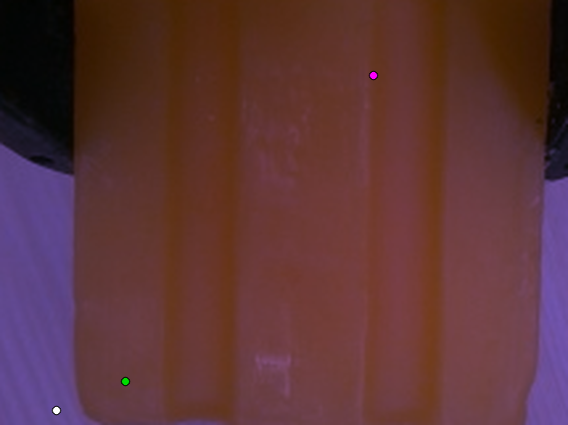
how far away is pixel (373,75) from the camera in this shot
3.0 inches
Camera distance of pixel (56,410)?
7.7 inches
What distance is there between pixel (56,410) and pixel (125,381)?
4.9 inches
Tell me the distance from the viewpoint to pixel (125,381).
3.5 inches
